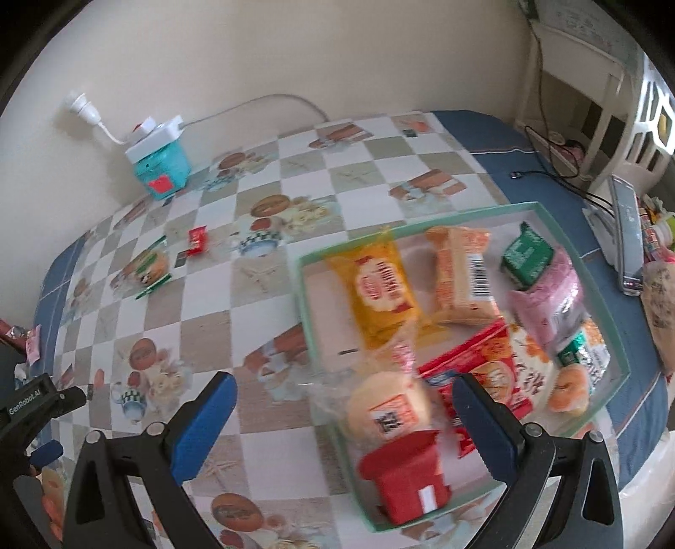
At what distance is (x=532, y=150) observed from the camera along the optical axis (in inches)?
13.02

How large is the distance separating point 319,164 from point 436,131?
0.712 feet

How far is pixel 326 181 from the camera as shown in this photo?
1.038 ft

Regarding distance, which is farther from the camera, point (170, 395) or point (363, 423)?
point (170, 395)

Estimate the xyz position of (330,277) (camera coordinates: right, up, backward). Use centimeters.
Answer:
(-1.1, 1.9, -24.5)

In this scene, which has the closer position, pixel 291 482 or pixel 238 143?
pixel 291 482

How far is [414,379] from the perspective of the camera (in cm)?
14.6

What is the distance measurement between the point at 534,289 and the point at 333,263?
181mm

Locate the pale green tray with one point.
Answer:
(596,301)

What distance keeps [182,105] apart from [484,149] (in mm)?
516

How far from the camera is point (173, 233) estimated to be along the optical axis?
31.5 centimetres

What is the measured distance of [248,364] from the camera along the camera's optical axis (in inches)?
8.57

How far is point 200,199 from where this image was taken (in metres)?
0.342

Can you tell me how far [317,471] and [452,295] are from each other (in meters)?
0.174

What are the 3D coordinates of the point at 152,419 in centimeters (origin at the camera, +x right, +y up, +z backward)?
(-19.9, -12.8, -19.7)

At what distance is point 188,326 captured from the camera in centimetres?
24.2

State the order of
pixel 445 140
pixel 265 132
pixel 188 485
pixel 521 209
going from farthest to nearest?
1. pixel 265 132
2. pixel 445 140
3. pixel 521 209
4. pixel 188 485

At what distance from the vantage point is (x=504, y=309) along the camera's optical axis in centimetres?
20.7

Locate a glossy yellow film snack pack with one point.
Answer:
[382, 292]
